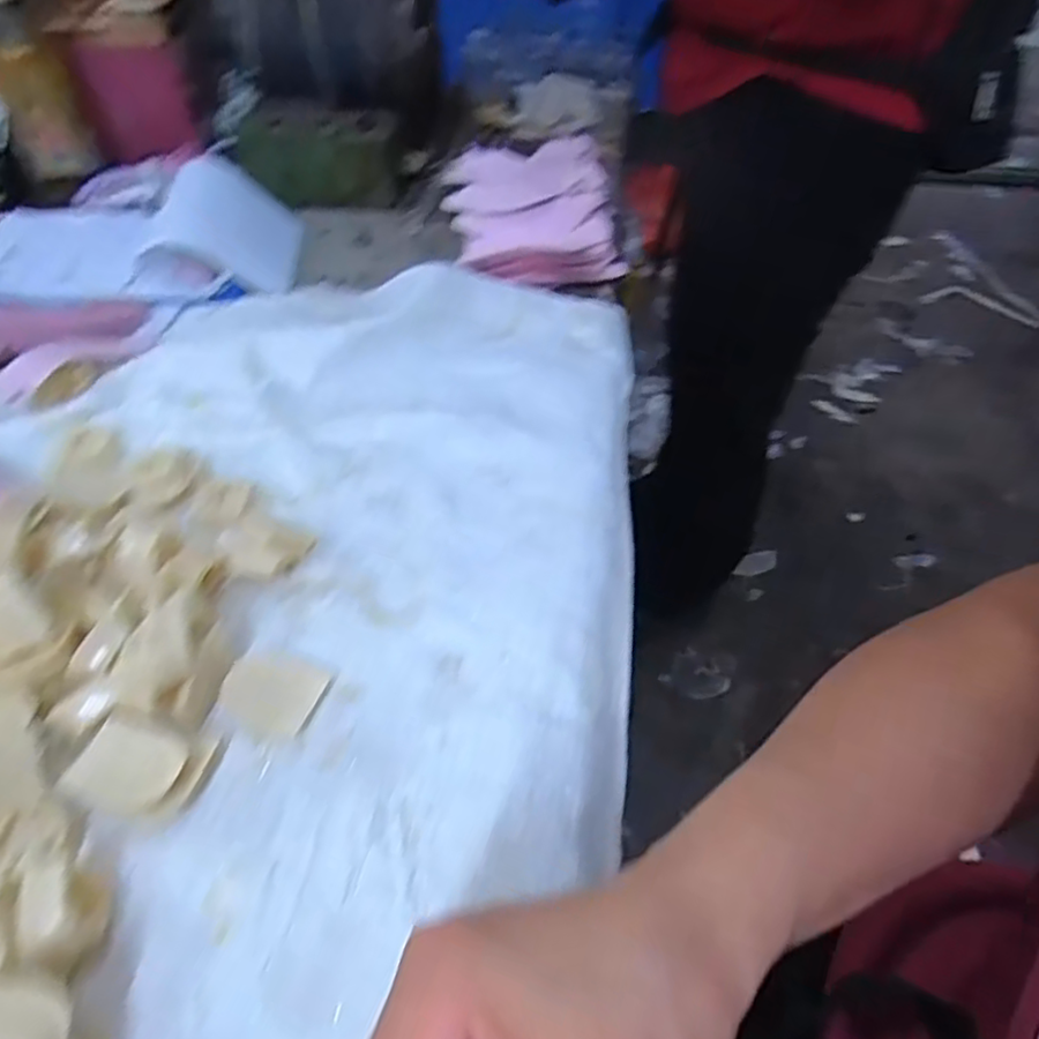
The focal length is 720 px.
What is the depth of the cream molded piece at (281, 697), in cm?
37.6
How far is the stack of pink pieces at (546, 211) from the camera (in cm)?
66.7
